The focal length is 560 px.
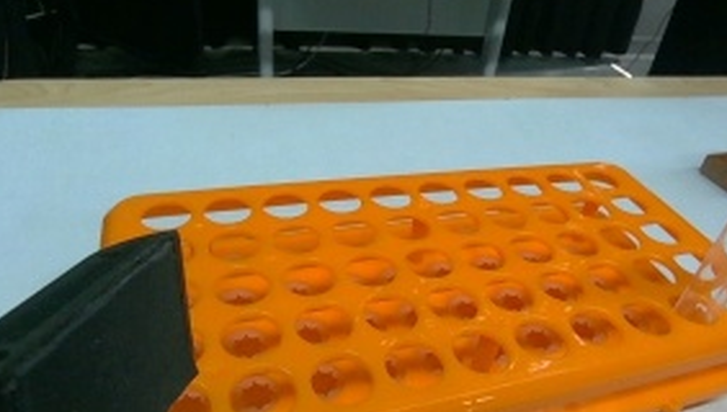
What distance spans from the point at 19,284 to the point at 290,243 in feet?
0.41

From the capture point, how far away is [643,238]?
9.22 inches

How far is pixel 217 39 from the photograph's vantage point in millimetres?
2153

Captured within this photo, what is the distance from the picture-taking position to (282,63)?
6.801ft

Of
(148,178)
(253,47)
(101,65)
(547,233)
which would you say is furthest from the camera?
(253,47)

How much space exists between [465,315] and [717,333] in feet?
0.30

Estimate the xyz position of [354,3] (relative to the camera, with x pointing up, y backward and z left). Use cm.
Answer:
(61.2, -173.5, 2.3)

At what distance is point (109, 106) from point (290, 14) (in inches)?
55.66

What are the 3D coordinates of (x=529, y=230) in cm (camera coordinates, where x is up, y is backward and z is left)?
(-1.0, -23.1, -7.0)

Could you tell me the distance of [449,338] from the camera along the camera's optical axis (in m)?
0.18

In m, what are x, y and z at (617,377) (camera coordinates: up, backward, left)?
(-0.057, -0.177, -0.084)

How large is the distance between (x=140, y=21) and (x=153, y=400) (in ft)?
5.97

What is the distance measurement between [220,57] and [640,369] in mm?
2087

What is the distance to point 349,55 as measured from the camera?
2.23 meters

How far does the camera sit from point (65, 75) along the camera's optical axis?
1763 millimetres

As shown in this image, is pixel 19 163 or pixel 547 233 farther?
pixel 19 163

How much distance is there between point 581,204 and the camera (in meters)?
0.26

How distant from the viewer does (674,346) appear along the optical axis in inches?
7.19

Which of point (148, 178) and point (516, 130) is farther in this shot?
point (516, 130)

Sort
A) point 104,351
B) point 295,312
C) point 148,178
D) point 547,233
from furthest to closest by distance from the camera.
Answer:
point 148,178
point 547,233
point 295,312
point 104,351

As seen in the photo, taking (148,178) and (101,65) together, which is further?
(101,65)

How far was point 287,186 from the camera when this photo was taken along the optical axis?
242 millimetres

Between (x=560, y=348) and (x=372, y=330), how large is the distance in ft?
0.20
